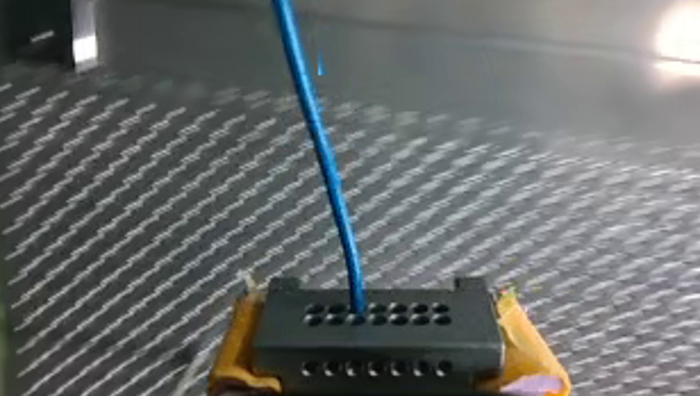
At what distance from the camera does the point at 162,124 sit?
1.516 ft

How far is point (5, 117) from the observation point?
0.472 metres

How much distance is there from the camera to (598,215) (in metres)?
0.450

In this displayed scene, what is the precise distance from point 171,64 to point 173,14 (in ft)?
0.102

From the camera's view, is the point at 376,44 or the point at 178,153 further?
the point at 178,153

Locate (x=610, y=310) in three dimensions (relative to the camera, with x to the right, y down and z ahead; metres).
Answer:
(0.181, 0.078, 0.469)

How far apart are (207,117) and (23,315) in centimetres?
21.7

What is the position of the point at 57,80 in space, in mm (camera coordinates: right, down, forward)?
(-192, -77, 460)

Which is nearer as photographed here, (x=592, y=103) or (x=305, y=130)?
(x=592, y=103)

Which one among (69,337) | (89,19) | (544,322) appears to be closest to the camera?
(89,19)

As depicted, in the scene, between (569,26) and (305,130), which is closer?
(569,26)

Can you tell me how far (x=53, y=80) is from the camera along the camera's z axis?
0.460 metres

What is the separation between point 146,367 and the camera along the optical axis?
0.524 m

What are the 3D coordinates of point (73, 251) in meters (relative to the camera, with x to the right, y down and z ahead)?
(-0.199, 0.039, 0.499)

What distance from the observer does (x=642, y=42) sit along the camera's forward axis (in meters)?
0.415

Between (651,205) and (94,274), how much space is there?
391 mm

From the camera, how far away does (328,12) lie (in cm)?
42.9

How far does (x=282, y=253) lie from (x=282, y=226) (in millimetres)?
21

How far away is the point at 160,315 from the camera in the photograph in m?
0.509

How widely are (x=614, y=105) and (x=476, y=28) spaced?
0.327 feet

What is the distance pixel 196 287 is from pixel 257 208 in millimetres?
79

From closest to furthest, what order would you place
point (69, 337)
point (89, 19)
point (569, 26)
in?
point (569, 26), point (89, 19), point (69, 337)

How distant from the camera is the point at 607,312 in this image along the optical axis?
0.470m
